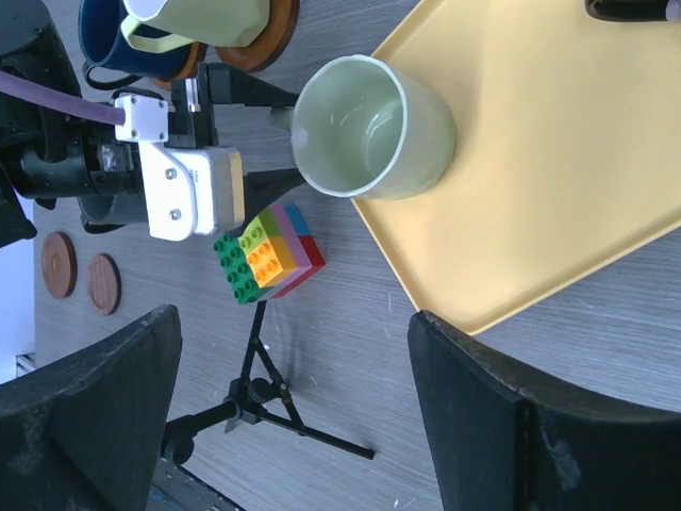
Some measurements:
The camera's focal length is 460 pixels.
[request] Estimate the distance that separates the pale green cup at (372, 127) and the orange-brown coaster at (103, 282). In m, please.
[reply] 0.48 m.
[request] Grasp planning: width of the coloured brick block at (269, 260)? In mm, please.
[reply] 37 mm.
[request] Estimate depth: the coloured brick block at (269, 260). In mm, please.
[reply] 381 mm.
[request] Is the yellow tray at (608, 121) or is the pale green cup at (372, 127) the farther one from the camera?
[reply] The pale green cup.
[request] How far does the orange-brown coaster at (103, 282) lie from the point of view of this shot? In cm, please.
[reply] 66 cm.
